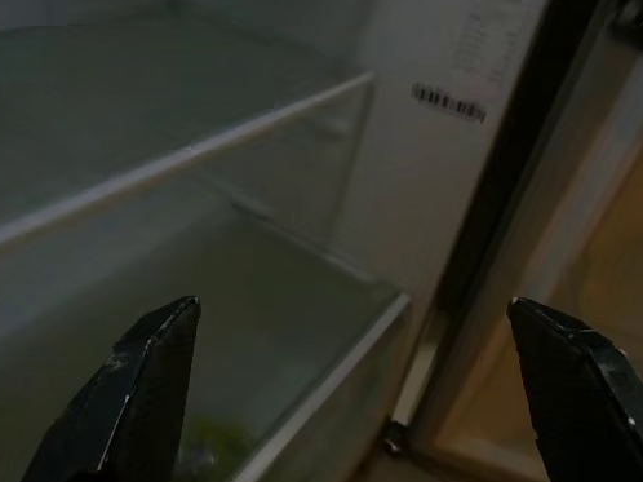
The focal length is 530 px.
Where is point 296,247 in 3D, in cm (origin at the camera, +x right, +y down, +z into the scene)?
(-3.0, 0.8, 62.9)

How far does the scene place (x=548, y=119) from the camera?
435 millimetres

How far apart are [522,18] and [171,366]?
40.7 centimetres

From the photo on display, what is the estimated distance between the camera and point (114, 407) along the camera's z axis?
71 millimetres

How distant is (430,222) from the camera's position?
20.63 inches

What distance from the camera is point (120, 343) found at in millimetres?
87

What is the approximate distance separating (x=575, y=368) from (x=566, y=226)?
425 millimetres

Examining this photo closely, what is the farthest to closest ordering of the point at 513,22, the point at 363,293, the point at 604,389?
the point at 363,293, the point at 513,22, the point at 604,389

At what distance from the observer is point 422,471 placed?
0.81 metres

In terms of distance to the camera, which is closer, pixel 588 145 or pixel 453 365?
pixel 588 145

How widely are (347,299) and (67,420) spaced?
1.728ft

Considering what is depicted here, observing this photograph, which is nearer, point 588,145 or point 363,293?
point 588,145

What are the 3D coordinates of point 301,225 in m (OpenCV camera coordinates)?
(-0.023, -0.017, 0.599)

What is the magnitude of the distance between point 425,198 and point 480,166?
2.47 inches

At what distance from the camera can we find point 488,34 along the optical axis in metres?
0.42

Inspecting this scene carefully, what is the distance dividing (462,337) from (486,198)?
0.17 meters

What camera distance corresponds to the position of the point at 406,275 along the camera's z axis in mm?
571

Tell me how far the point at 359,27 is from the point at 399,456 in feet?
2.05

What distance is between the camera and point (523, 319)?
102mm

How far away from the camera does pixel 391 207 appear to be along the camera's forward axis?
1.750ft

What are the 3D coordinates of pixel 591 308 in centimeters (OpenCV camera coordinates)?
(25.8, 6.4, 50.0)

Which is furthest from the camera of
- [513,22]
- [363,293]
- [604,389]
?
[363,293]

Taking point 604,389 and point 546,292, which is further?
point 546,292
